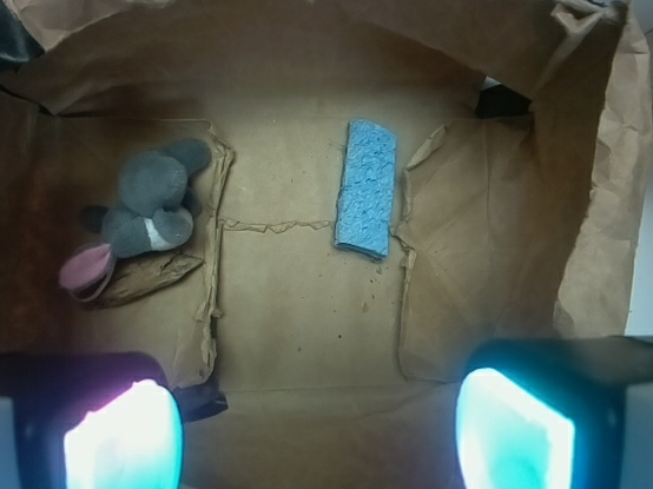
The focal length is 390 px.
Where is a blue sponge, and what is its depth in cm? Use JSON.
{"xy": [368, 187], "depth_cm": 18.9}
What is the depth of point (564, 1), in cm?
10.3
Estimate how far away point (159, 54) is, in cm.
18.2
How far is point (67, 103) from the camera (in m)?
0.191
